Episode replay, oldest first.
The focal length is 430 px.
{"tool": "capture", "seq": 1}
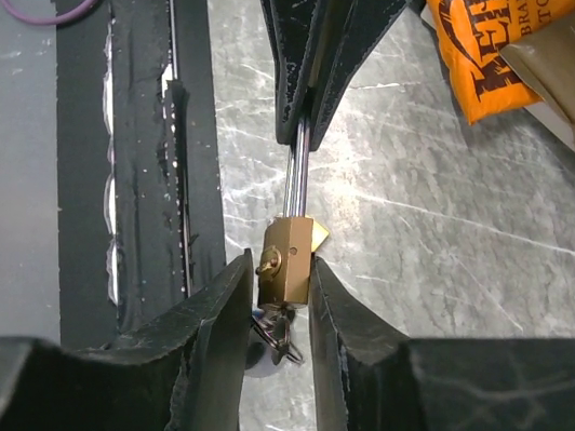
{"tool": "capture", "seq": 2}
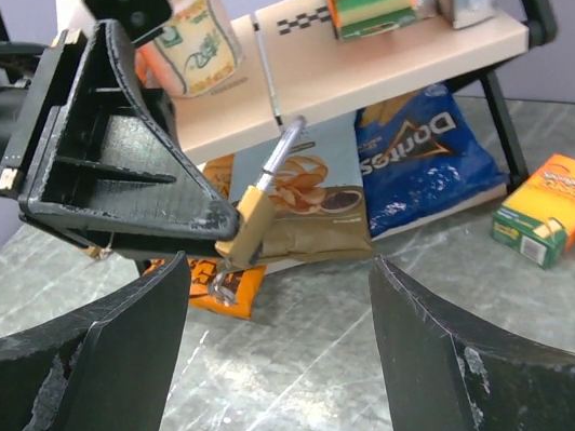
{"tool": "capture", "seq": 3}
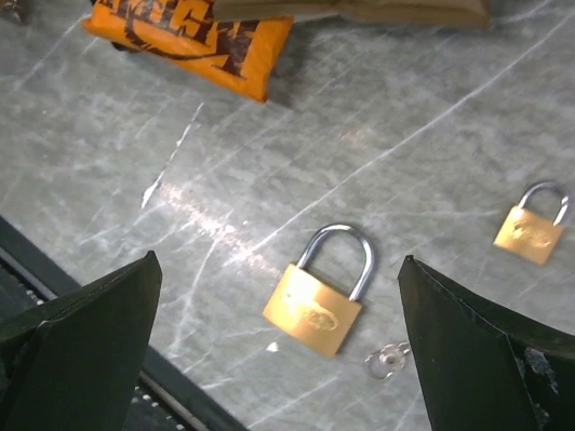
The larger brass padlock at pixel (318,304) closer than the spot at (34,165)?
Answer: yep
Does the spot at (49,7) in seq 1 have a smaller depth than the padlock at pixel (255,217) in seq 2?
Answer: nope
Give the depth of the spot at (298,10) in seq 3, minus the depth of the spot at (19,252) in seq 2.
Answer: -462 mm
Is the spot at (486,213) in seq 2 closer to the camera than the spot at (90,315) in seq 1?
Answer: nope
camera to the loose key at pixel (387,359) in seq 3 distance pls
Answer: 331 mm
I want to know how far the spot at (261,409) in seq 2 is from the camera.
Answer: 461 mm
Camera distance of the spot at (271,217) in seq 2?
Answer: 198 mm
